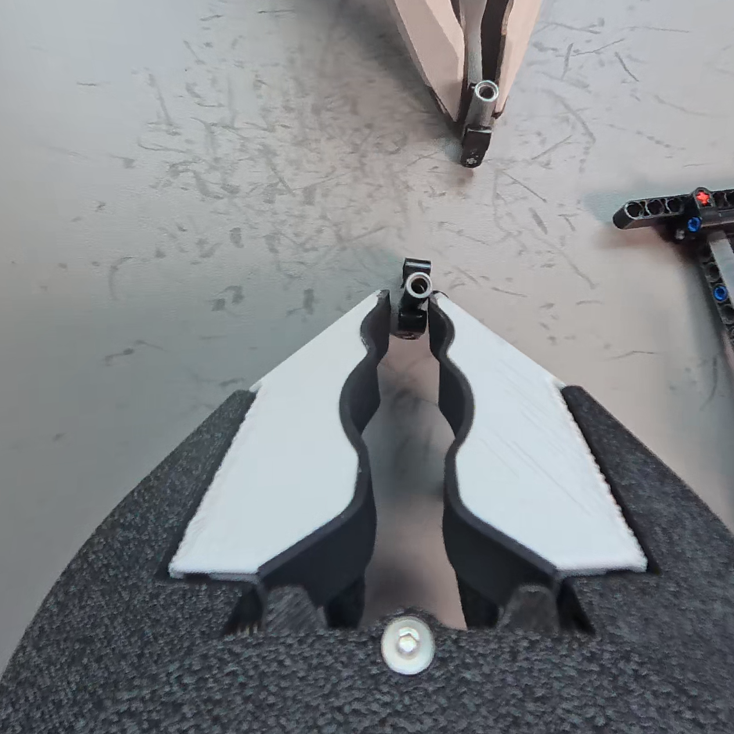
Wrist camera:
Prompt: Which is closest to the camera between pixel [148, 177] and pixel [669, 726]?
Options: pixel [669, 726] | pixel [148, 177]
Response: pixel [669, 726]

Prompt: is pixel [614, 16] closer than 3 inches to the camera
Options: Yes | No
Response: No

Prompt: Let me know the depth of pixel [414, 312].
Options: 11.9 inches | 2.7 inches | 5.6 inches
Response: 5.6 inches

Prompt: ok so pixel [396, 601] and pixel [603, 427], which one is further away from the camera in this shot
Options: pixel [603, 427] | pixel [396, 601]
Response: pixel [396, 601]

